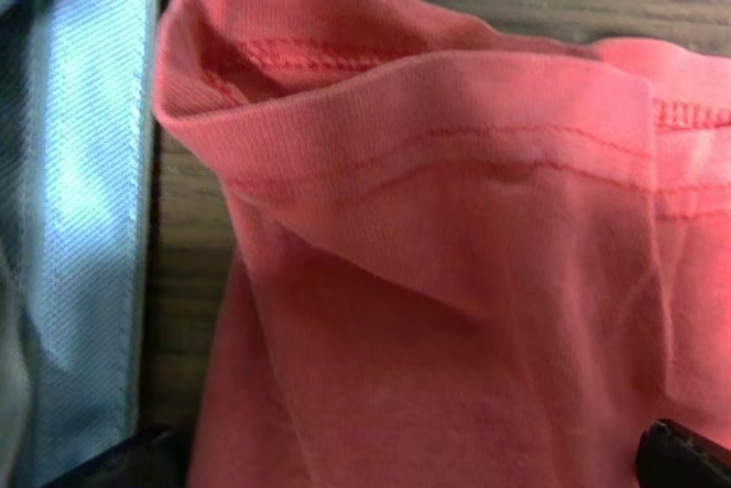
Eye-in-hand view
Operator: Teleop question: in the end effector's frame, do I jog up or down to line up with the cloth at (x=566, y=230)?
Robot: Up
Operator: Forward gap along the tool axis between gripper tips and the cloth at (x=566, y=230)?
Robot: 2.2 cm
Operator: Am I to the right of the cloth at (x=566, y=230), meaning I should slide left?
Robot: No
